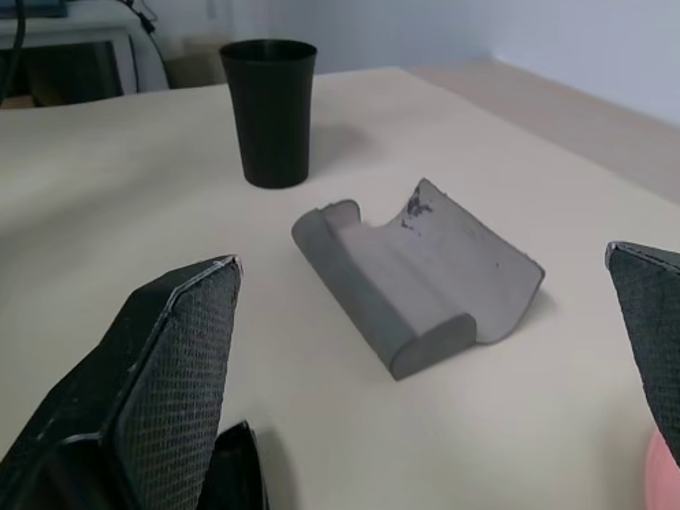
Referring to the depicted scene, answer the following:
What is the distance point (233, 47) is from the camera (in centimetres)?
47.2

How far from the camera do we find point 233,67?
0.429m

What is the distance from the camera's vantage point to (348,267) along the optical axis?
344mm

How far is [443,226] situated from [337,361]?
0.473ft

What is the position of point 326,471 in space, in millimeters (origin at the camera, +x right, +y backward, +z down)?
(-6, -255, 100)

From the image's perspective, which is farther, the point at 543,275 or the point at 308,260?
the point at 308,260

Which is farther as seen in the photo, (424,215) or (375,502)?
(424,215)

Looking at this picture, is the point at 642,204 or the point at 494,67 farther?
the point at 494,67

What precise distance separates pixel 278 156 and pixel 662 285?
1.363 ft

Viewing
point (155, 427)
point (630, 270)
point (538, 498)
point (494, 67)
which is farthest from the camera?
point (494, 67)

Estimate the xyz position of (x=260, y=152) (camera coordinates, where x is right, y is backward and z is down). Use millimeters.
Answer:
(-67, -470, -89)

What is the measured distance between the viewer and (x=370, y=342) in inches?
12.56

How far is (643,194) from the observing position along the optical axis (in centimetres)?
49.1

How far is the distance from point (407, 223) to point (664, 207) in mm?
243

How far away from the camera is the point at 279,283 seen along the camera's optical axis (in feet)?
1.231

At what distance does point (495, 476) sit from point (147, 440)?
225 millimetres

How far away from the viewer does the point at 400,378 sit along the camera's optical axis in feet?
0.988

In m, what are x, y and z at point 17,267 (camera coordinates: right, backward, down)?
(-0.221, -0.385, 0.008)

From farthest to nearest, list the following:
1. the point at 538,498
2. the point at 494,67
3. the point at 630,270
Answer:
the point at 494,67, the point at 538,498, the point at 630,270

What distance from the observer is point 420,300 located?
34.8 cm

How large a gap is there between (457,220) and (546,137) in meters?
0.288

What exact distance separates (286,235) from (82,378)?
362 mm

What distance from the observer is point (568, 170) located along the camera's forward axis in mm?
532
